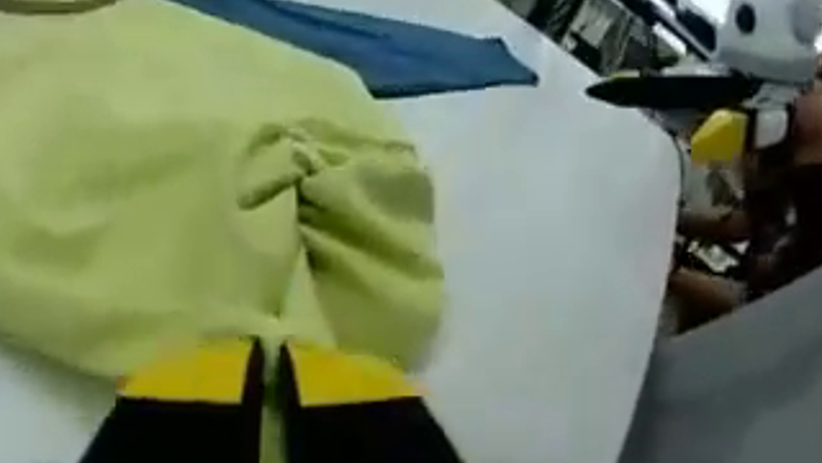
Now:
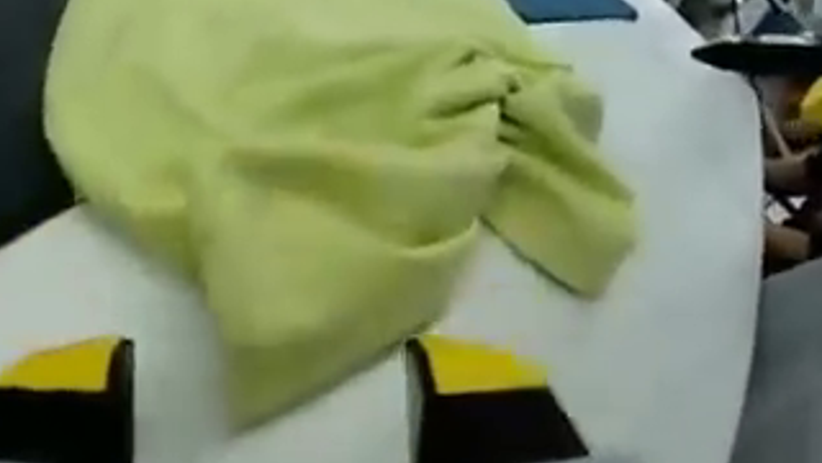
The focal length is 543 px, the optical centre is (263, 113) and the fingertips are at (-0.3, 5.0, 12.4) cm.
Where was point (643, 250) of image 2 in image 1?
[450, 328]
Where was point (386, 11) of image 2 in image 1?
[223, 95]
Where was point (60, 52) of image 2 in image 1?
out of view
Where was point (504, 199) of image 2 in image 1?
[308, 279]
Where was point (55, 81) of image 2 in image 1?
out of view
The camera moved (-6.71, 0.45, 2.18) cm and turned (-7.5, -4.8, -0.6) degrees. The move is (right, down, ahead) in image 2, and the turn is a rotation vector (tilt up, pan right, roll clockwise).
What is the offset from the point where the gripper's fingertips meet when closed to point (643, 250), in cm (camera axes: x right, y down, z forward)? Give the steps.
Match in image 1: (450, 328)
Lens distortion: too large to triangulate
Estimated depth: about 23.2 cm
Right of the camera: about 20.4 cm
Down from the camera: about 7.4 cm
From the fingertips = (right, down, depth) - fingertips = (20.4, 7.4, 23.2) - (-0.3, 5.0, 12.4) = (20.7, 2.4, 10.8) cm
Between the fingers? no
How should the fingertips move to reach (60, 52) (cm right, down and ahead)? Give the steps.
Match in image 1: out of view, so can't triangulate
Estimated depth: about 19.9 cm
Right of the camera: about -7.9 cm
Down from the camera: about -2.3 cm
From the fingertips = (right, down, depth) - fingertips = (-7.9, -2.3, 19.9) - (-0.3, 5.0, 12.4) = (-7.6, -7.3, 7.5) cm
Between the fingers? no
